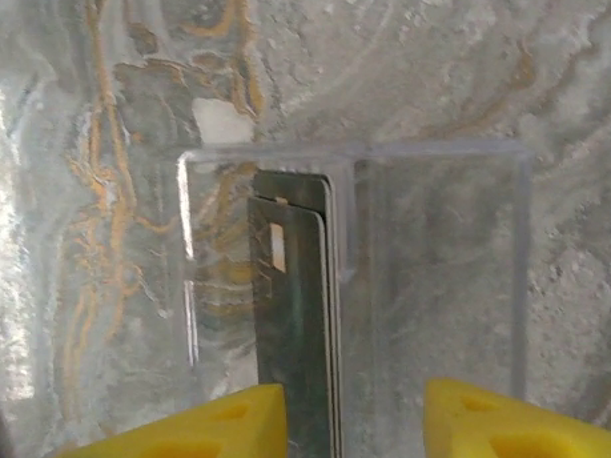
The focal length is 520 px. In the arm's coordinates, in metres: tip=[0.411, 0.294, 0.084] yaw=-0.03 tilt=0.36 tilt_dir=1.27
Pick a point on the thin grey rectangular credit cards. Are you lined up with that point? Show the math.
Thin grey rectangular credit cards: at (300, 326)
Spot straight below the gripper: (345, 366)
Offset right in the image ≈ -0.010 m
Offset up in the image ≈ 0.006 m
Image right, in the arm's axes = (cos(yaw), sin(yaw)) = (cos(-0.03), sin(-0.03)) = (1.000, -0.030)
Image up, in the arm's axes = (-sin(yaw), cos(yaw)) = (0.030, 1.000)
Move = offset right × image right + offset up × image up = -0.010 × (1.000, -0.030) + 0.006 × (0.030, 1.000) = (-0.010, 0.006) m
Target = tip + move = (0.411, 0.294) + (-0.010, 0.006) = (0.401, 0.300) m
Length of the move = √((-0.010)² + 0.006²) = 0.012 m
Lined up (within 0.02 m)? 0.012 < 0.02, so yes
